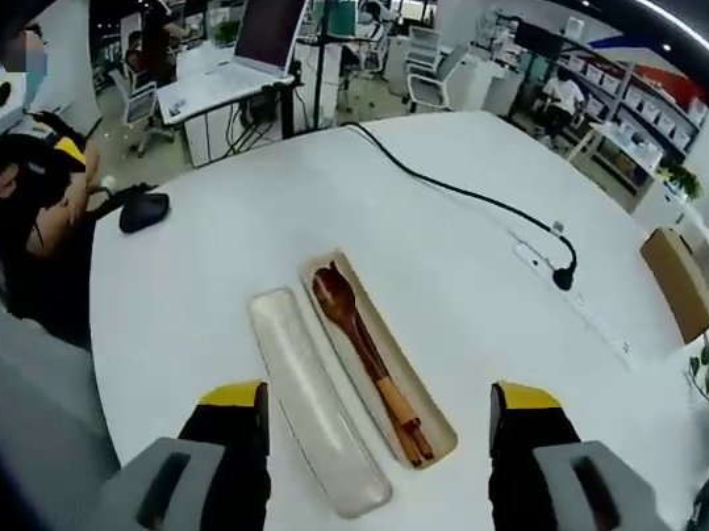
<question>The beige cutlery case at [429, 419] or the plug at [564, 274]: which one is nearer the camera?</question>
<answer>the beige cutlery case</answer>
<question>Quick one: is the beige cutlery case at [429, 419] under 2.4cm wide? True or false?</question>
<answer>false</answer>
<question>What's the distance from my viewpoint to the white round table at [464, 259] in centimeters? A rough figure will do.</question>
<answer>35cm</answer>
